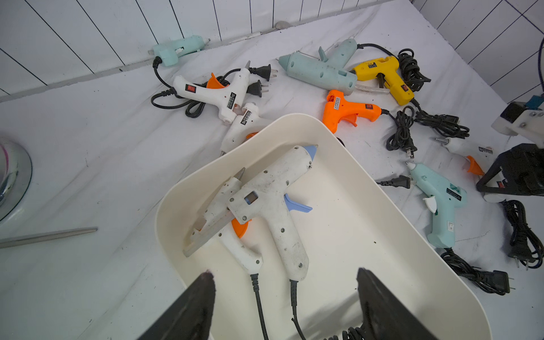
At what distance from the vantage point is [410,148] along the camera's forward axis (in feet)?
1.16

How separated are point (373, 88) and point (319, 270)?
33.6 centimetres

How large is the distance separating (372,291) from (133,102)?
0.43 meters

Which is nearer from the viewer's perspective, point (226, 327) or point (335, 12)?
point (226, 327)

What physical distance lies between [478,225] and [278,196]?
36.9 cm

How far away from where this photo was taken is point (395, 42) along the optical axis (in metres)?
0.48

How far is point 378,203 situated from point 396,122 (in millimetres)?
198

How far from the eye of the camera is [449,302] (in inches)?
9.66

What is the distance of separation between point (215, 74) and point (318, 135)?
24.8cm

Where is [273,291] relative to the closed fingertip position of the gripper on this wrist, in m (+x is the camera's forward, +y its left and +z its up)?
(0.173, 0.009, -0.110)

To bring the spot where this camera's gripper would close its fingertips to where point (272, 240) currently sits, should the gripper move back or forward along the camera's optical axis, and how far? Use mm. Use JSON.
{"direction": "forward", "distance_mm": 194}

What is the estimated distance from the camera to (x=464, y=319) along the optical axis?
0.23 meters

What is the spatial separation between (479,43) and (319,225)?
2.007 feet

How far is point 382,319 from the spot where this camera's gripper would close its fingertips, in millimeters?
46

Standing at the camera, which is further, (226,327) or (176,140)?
(176,140)

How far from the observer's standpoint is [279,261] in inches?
11.06

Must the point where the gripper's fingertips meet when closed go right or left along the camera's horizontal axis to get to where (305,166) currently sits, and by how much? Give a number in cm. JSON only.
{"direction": "right", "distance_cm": 3.9}

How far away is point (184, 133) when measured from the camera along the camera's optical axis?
33.4 cm

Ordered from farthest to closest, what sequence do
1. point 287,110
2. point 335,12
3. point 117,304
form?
point 335,12 → point 287,110 → point 117,304

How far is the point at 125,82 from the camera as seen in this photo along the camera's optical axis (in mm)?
357

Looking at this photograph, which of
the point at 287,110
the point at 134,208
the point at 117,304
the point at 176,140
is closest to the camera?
the point at 117,304

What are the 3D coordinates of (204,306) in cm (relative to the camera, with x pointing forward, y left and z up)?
(8.4, 3.3, -5.6)

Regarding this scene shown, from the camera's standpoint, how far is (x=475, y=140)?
39.9cm

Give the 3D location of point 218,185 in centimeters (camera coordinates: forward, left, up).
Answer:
(29.4, 9.5, -2.2)

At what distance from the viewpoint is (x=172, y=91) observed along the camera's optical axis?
31.2 centimetres

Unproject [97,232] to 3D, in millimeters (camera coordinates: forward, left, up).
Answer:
(269, 258, -83)
